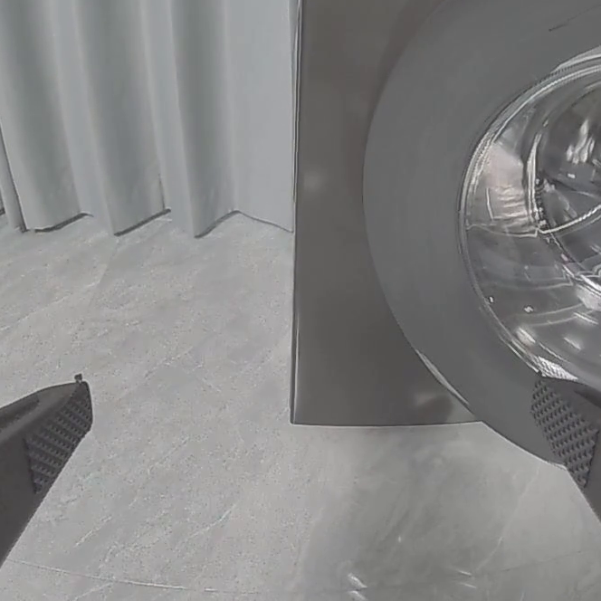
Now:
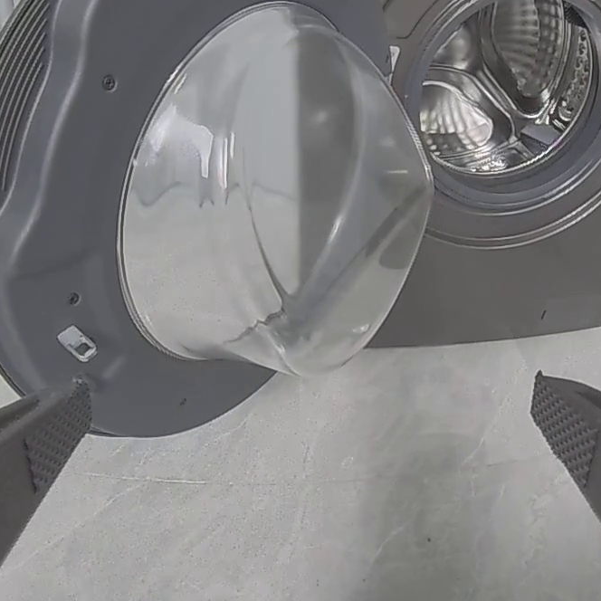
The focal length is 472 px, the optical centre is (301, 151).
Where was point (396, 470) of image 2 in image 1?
[402, 577]
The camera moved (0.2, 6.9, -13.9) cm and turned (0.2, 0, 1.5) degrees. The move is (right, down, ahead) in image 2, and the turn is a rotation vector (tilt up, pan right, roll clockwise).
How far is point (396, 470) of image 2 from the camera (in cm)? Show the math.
Same point in image 1: (402, 577)
Lens distortion: too large to triangulate
Depth by eye ~ 58.8 cm
